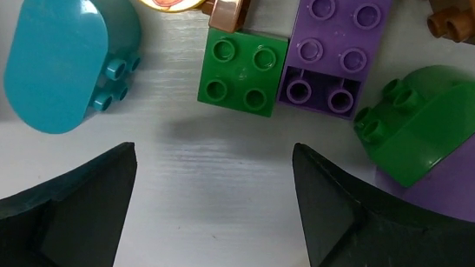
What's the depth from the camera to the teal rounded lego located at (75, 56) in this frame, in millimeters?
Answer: 132 millimeters
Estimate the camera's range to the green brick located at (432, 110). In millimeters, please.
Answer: 116 millimeters
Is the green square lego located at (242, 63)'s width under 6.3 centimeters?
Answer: yes
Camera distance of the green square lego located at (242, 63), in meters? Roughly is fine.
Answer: 0.13 meters
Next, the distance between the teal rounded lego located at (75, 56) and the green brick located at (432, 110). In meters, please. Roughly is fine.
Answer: 0.13 meters
